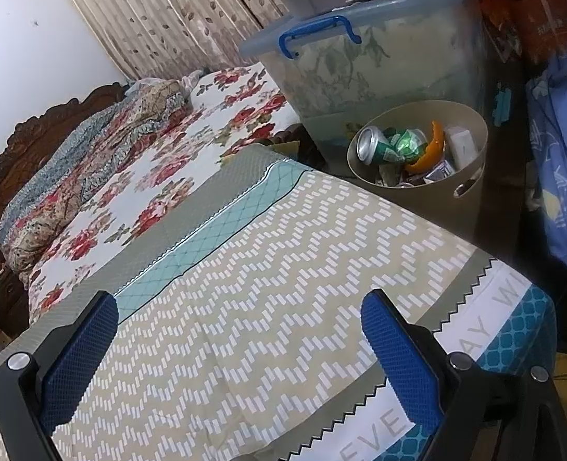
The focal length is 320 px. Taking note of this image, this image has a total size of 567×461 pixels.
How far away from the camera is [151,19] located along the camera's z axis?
146.5 cm

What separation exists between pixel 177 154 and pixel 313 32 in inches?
31.62

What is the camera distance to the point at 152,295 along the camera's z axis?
42.7 cm

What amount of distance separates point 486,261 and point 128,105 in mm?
2089

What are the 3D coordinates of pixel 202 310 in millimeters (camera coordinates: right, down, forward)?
(-91, 94, 356)

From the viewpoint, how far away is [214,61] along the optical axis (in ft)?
5.242

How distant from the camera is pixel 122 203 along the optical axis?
1.041m

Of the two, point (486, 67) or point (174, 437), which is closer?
point (174, 437)

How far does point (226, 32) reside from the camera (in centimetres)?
137.4

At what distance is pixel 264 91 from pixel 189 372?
1.031 meters

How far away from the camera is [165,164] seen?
1095 mm

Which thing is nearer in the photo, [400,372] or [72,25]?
[400,372]

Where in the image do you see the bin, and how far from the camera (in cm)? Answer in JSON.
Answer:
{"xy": [468, 189], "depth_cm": 36.7}

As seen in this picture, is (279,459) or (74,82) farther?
(74,82)

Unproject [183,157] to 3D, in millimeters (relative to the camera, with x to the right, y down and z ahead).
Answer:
(-347, -256, 1061)

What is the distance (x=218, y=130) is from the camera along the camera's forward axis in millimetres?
1076

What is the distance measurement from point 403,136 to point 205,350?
400mm

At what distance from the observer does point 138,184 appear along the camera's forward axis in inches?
43.09
